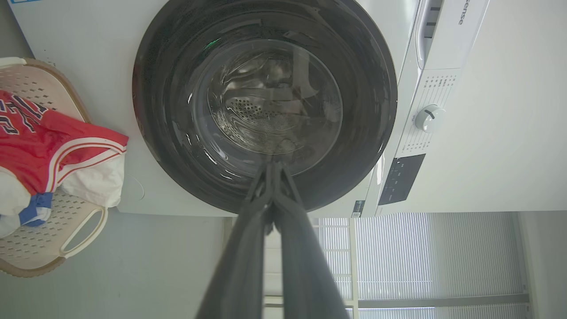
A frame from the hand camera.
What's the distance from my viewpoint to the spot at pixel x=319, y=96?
approximately 44.3 centimetres

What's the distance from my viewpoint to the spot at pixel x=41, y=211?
approximately 37.9 centimetres

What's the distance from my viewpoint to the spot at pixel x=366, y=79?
approximately 37.4 centimetres

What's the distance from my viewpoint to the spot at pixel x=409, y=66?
approximately 38.4 centimetres

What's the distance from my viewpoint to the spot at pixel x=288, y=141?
approximately 51.4 centimetres

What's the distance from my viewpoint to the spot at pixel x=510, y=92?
approximately 42.0 centimetres

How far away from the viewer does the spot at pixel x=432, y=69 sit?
approximately 38.9 centimetres

